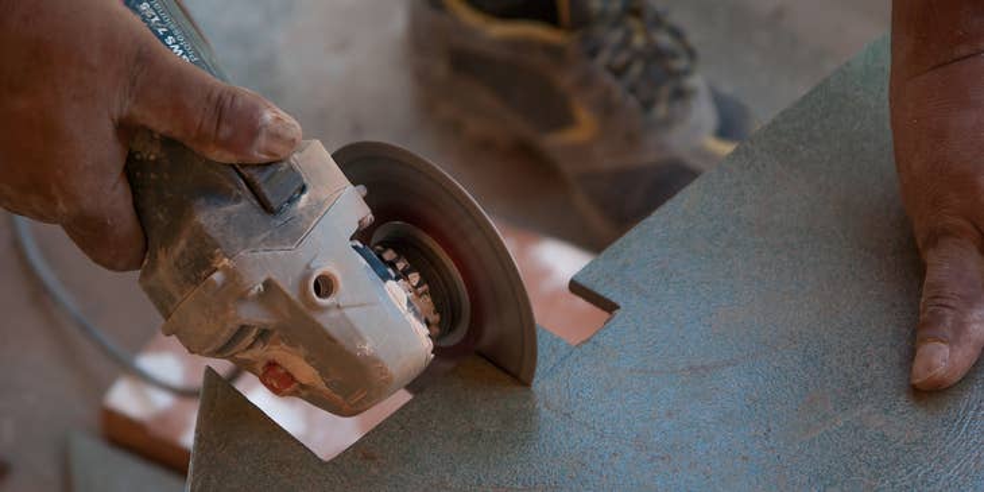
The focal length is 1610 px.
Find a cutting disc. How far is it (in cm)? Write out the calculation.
Pixel: (456, 241)
Edges: (370, 142), (534, 371)
Span in pixels = sqrt((534 - 370)^2 + (371 - 142)^2) = 282 px
Real span: about 10.5 cm
Distance from the camera = focal length * real span / span in pixels = 1610 * 10.5 / 282 = 59.9 cm
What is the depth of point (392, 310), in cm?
56.2
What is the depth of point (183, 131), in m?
0.55
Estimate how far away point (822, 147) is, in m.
0.70
